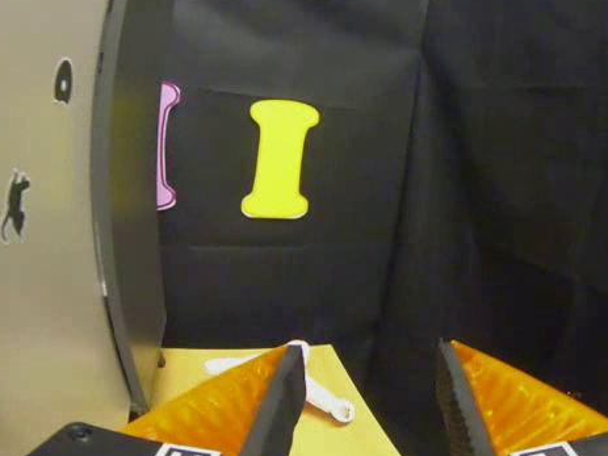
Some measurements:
Which one is less deep in the scene, the spot at (406, 337) or the spot at (502, 339)?
Answer: The spot at (502, 339) is closer to the camera.
Tell me the distance from the camera to the spot at (247, 87). Answer in m.
Answer: It's about 0.899 m away.
Work out how far the spot at (250, 451) is from the camera's viewpoint. Answer in m.
Answer: Looks like 0.095 m.
depth of the spot at (233, 101)
Answer in m.
Answer: Close to 0.899 m.
Between the spot at (247, 87) and the spot at (346, 184), what's the distance? Answer in m.
Answer: Around 0.364 m, point to point.
What's the distance to the spot at (346, 184) from the camera position? Answer in m.
Answer: The depth is 1.043 m.
In this image, is the spot at (441, 32) over 0.7 m away from the camera?
Answer: Yep
